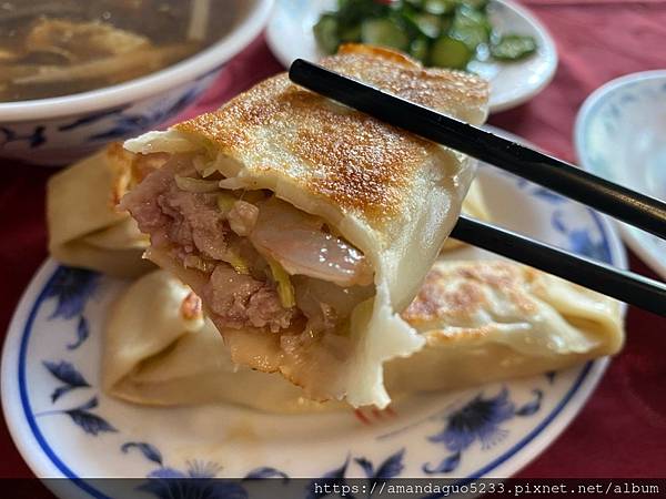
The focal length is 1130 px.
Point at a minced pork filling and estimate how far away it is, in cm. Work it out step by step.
Pixel: (250, 252)
Endpoints: (134, 187), (352, 307)
Size in pixels = sqrt((352 - 134)^2 + (307 - 187)^2) = 249 px
Physical size: about 4.3 cm
Distance = focal length * physical size / size in pixels = 1130 * 4.3 / 249 = 19.5 cm
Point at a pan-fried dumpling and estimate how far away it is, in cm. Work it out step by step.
Pixel: (444, 314)
Endpoints: (107, 358), (617, 318)
Size in pixels = sqrt((617 - 107)^2 + (358 - 318)^2) = 512 px
Physical size: about 11.2 cm
Distance = focal length * physical size / size in pixels = 1130 * 11.2 / 512 = 24.7 cm
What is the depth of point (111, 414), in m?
0.242
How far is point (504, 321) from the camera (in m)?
0.250
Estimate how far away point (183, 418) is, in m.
0.244
